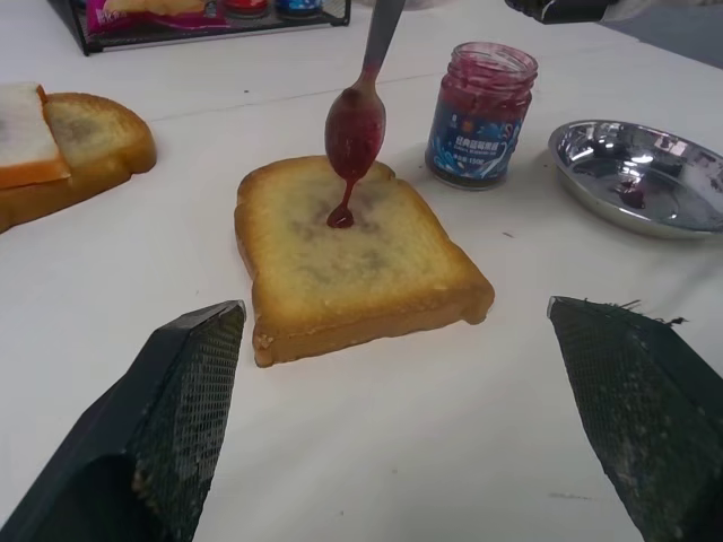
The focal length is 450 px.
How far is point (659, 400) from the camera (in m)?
0.07
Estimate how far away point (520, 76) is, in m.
0.26
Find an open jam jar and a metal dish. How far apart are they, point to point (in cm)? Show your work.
Open jam jar: at (482, 113), depth ~ 27.0 cm
Metal dish: at (638, 175), depth ~ 33.9 cm
Offset across the image ~ 14.1 cm
Depth offset = 33.9 - 27.0 = 6.9 cm
Total distance = sqrt(offset across the image**2 + depth offset**2) = sqrt(14.1**2 + 6.9**2) = 15.7 cm
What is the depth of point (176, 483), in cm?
6.7
